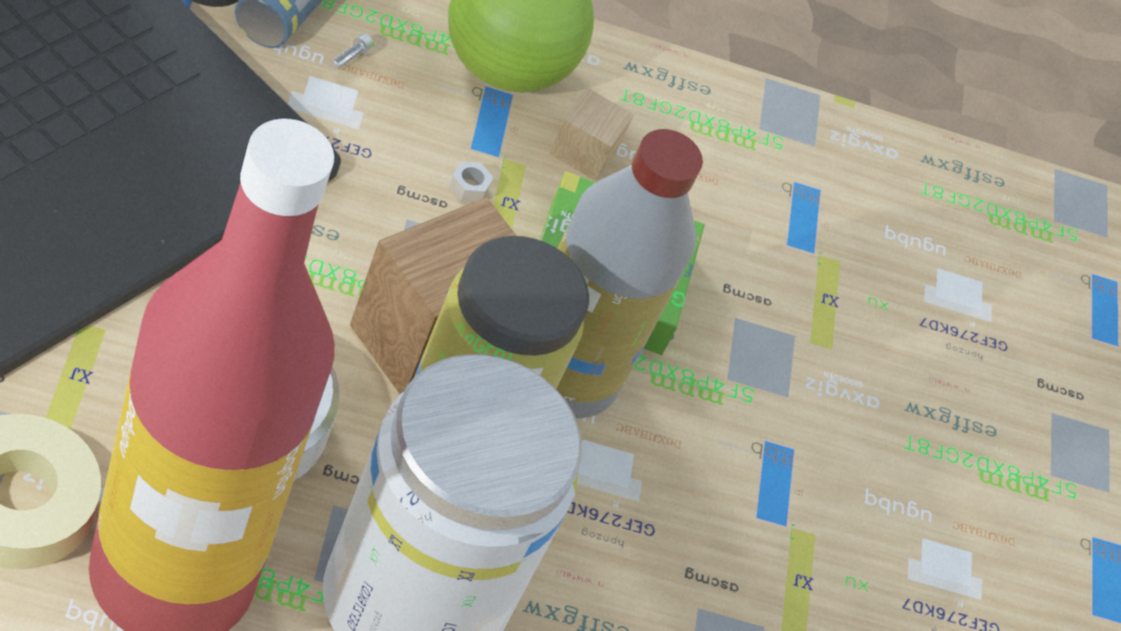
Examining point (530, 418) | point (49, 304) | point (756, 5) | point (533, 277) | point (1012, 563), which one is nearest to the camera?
point (530, 418)

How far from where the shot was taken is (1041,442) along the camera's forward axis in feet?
3.955

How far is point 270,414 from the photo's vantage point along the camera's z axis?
33.66 inches

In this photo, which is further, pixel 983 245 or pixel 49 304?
pixel 983 245

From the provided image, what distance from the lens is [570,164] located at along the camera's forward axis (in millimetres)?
1227

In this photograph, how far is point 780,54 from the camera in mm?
2267

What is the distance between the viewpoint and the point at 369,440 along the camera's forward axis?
42.82 inches

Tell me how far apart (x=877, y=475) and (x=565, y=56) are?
0.917ft

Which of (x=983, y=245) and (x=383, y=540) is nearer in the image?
(x=383, y=540)

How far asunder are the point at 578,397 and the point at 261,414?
28.8cm

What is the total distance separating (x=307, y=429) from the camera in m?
0.895

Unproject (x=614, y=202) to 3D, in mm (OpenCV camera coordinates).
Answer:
(25, -52, 1027)

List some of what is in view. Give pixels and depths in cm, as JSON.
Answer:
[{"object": "nut", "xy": [473, 174], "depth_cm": 120.0}, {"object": "bottle", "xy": [219, 405], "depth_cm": 84.7}]

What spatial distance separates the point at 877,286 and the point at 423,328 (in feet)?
0.977

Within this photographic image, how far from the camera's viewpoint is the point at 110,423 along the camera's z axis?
1053 millimetres

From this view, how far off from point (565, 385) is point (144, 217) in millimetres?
225

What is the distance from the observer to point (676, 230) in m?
1.030

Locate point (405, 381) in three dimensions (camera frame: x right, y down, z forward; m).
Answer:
(-0.076, 0.032, 1.099)
